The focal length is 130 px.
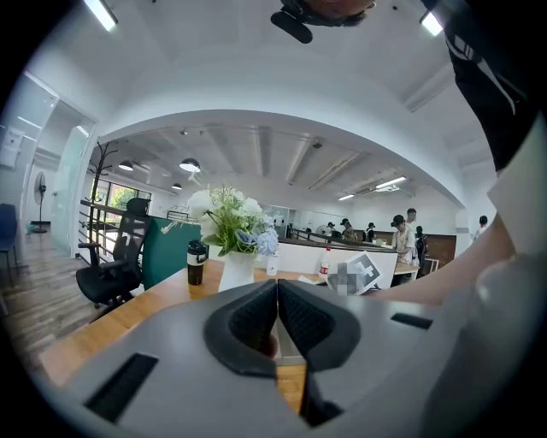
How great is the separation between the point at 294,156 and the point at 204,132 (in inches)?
122.28

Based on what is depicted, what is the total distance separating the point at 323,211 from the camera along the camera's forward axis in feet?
21.79

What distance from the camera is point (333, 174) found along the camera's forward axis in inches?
180.74

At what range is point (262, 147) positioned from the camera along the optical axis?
4121 mm

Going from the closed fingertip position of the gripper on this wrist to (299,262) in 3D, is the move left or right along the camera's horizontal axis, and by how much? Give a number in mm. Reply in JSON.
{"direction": "right", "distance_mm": 197}

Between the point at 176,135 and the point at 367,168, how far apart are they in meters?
6.40

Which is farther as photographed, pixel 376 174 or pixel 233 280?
pixel 376 174

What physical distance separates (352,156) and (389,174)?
5.783 feet

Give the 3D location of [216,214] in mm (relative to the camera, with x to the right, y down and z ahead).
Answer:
(-90, -6, 196)

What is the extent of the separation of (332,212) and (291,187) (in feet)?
8.28

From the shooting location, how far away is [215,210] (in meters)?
0.19

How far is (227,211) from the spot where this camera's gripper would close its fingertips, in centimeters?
13.3

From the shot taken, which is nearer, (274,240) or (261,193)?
(274,240)

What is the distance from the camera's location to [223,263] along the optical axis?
0.90m

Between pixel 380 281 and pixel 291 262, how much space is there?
970 millimetres

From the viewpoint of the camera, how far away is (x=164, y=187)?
484.8 cm

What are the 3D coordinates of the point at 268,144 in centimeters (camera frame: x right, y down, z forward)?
(-13.8, -243.8, 391.0)

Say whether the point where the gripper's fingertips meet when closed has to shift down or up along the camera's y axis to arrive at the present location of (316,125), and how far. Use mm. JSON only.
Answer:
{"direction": "up", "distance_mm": 995}

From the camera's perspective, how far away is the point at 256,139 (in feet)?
11.78

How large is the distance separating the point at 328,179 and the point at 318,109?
4.38 meters

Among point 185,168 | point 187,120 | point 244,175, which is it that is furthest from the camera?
point 244,175

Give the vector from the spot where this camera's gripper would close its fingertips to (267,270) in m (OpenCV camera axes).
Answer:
(-0.042, 0.301, 0.716)

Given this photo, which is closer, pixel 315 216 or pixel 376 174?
pixel 376 174

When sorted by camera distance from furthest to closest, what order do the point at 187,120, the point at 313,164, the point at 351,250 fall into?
the point at 313,164
the point at 187,120
the point at 351,250

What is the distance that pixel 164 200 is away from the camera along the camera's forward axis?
5640 mm

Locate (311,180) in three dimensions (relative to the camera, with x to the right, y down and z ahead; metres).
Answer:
(1.858, -1.827, 5.937)

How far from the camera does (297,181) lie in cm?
643.0
